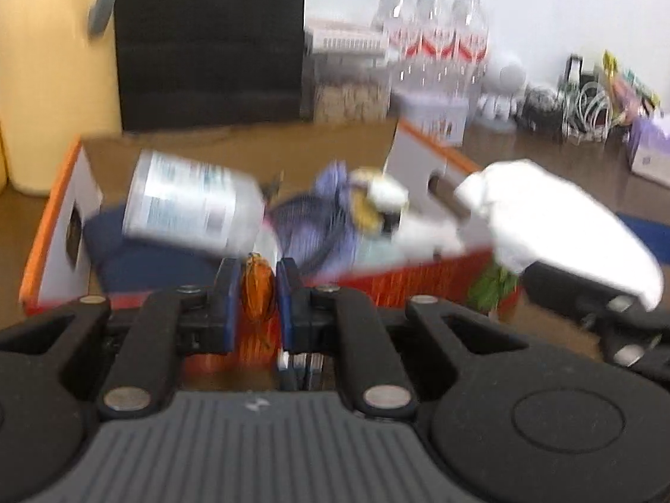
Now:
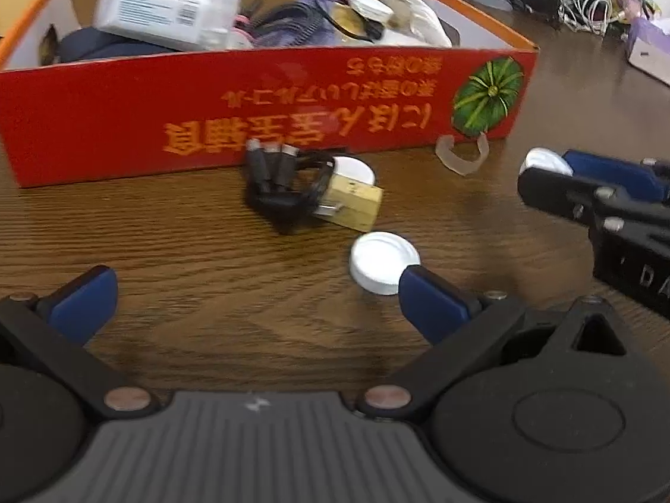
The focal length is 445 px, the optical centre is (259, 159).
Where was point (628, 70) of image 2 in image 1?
[630, 179]
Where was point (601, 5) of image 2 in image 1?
[602, 111]
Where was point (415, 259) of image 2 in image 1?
hidden
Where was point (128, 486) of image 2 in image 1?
on the gripper
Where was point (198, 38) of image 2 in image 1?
[225, 247]
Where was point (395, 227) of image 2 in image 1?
hidden
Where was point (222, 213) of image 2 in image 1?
hidden
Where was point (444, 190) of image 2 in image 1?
hidden
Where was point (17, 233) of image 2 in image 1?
hidden
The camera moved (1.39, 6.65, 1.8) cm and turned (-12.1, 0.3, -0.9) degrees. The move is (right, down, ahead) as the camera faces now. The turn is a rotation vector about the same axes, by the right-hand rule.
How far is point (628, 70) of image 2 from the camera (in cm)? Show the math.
Same point in image 1: (630, 179)
Lens distortion: too large to triangulate
Depth by eye: about 47.2 cm
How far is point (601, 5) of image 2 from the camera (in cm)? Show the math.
Same point in image 1: (602, 111)
Lens distortion: too large to triangulate
Depth by eye: about 59.4 cm
